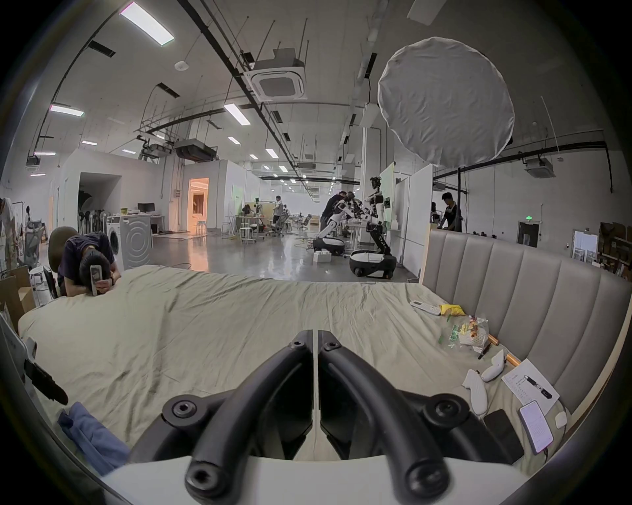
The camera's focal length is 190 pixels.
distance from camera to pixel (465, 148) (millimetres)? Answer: Looks like 754 millimetres.
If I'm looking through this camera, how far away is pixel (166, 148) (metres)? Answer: 4.884 metres, roughly.
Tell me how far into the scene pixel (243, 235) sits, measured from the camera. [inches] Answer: Somewhere near 213.8 inches.
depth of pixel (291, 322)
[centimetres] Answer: That's 61.8 centimetres.
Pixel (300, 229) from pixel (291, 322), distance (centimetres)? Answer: Looks like 638.8 centimetres.
